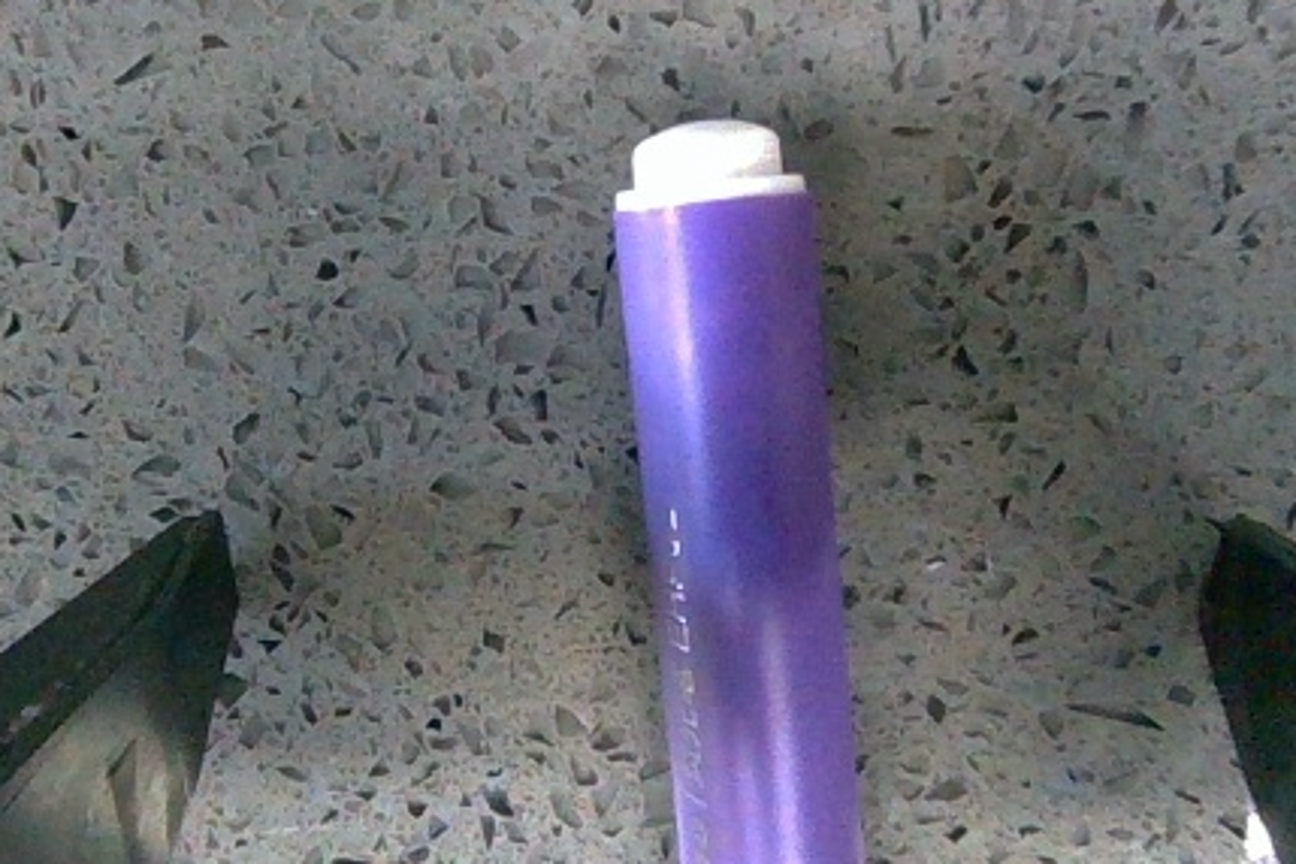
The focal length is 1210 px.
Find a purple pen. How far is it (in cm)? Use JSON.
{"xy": [714, 222], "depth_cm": 8.9}
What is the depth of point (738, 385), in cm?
9.0
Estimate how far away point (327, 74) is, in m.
0.100
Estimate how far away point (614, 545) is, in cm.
10.2
